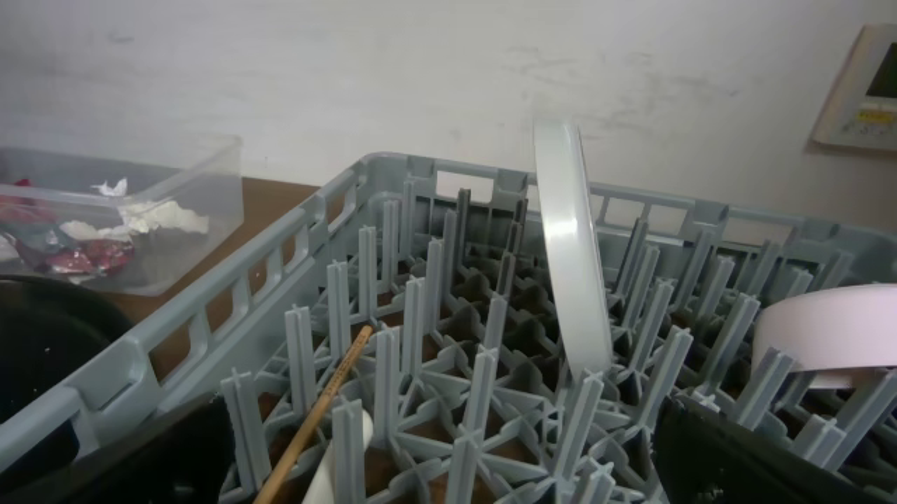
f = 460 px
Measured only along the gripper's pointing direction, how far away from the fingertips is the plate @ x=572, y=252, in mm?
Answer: about 133 millimeters
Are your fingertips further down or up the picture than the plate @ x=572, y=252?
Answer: down
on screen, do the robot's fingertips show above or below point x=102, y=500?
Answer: above
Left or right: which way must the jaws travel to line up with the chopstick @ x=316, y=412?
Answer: left
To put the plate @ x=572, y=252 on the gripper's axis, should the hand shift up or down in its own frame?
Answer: down
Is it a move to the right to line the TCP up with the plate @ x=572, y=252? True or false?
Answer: true
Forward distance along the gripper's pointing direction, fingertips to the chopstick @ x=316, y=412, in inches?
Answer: about 5.3 inches
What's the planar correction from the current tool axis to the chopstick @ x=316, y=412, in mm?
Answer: left by 78 millimeters, then down by 131 millimeters
